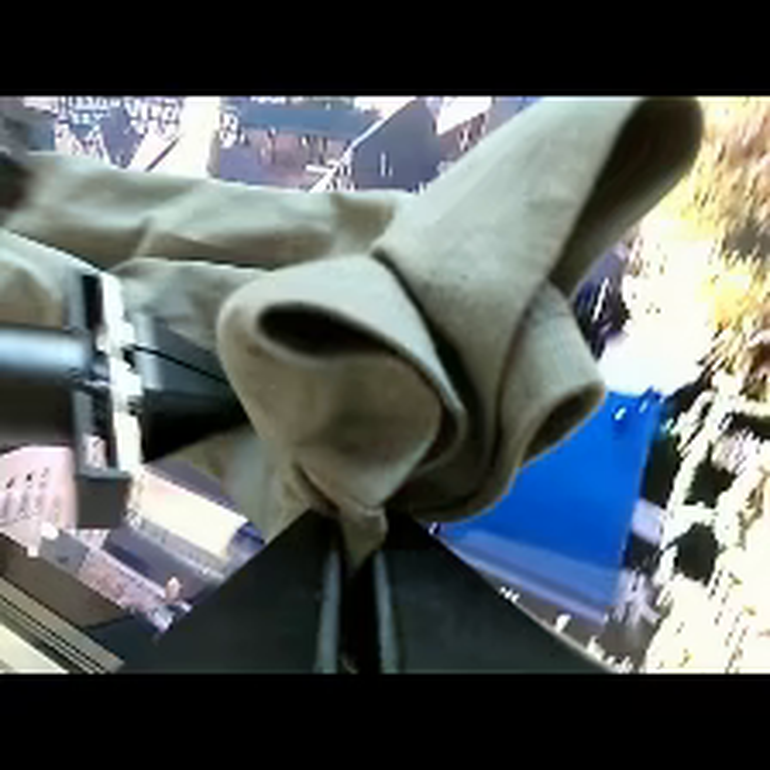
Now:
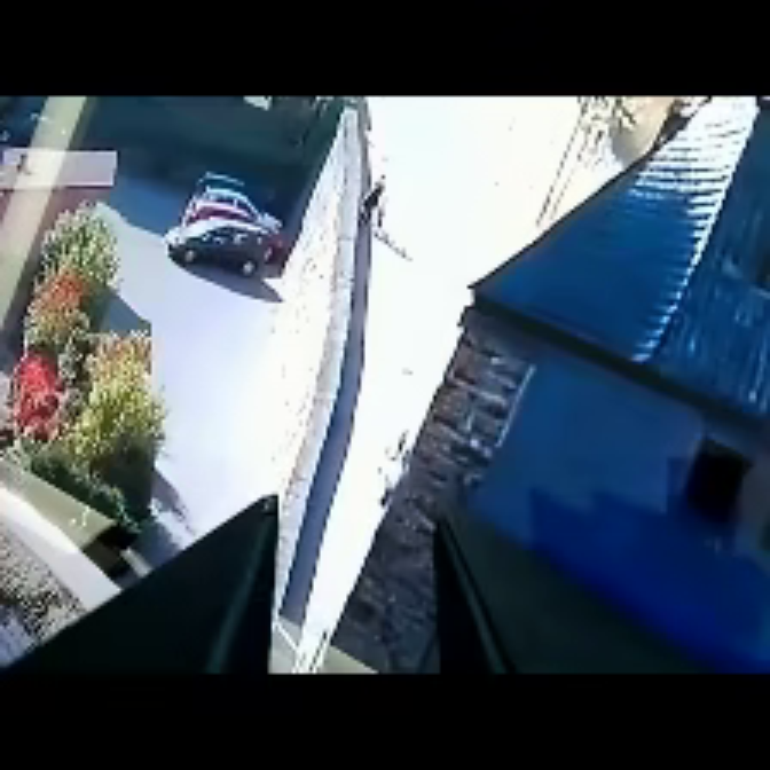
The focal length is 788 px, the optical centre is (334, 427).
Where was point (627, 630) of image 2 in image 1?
on the gripper
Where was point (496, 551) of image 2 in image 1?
on the gripper
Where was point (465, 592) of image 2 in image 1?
on the gripper
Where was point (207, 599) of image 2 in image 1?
on the gripper
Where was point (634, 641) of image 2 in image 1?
on the gripper
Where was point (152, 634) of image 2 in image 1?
on the gripper
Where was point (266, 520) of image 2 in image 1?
on the gripper
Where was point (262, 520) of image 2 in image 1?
on the gripper
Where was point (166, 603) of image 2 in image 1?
on the gripper
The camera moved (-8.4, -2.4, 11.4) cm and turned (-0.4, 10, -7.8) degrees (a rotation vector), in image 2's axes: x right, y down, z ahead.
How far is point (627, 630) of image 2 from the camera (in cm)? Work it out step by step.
Same point in image 1: it moves with the camera, so can't triangulate
Depth by eye ≈ 10.8 cm
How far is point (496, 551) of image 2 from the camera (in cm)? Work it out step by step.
Same point in image 1: it moves with the camera, so can't triangulate
Depth by eye ≈ 13.6 cm
